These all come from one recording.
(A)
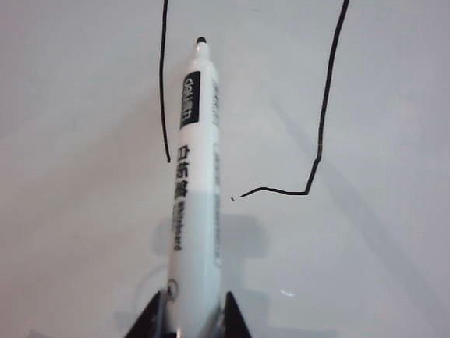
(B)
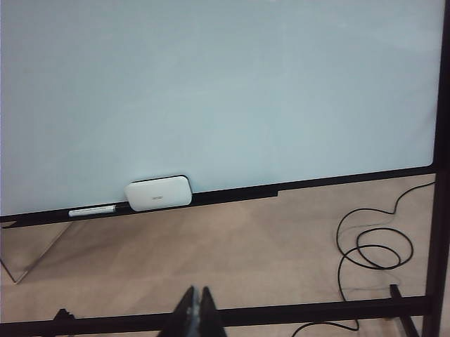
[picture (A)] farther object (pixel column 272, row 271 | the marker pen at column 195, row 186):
pixel column 272, row 271
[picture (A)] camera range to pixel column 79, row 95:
14.4 inches
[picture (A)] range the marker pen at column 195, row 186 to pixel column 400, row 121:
10.2 inches
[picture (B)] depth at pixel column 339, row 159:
22.9 inches
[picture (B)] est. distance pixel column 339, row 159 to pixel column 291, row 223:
43.0 inches
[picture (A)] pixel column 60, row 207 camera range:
14.8 inches
